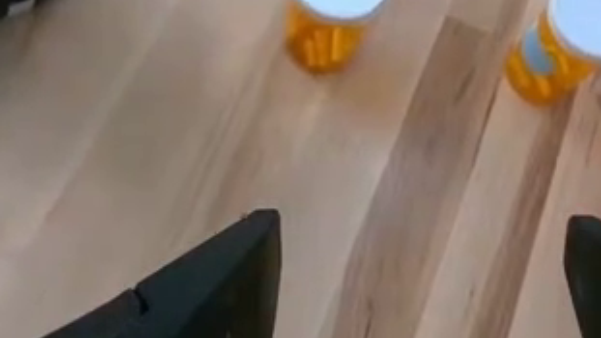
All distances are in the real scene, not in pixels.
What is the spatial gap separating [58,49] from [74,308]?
12.5cm

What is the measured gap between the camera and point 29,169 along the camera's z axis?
302 mm

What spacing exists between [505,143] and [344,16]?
12.4 cm

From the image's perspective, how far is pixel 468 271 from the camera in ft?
1.02

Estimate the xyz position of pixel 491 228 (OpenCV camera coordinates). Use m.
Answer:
(0.099, 0.031, 0.317)

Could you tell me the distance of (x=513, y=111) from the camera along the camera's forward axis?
0.34m

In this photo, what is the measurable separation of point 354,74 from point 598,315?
0.25 m

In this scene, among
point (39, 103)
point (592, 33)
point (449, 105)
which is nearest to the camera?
point (592, 33)

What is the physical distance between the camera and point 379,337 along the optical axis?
297 mm

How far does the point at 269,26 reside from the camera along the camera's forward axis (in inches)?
13.21

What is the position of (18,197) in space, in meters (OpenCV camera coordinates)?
(-0.125, 0.013, 0.298)

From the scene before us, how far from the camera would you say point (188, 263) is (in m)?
0.09

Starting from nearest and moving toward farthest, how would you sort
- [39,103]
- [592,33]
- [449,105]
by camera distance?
[592,33]
[39,103]
[449,105]

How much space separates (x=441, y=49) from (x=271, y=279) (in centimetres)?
27.1

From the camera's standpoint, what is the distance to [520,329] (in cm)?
30.4

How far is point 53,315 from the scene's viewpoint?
285 millimetres

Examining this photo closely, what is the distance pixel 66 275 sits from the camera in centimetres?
29.1

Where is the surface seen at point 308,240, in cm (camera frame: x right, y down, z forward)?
(0.5, 3.4, 30.6)

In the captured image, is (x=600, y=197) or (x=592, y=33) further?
(x=600, y=197)

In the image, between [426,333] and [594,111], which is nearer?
[426,333]

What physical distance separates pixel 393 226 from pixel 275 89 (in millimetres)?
93

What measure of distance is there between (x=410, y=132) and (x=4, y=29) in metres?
0.21
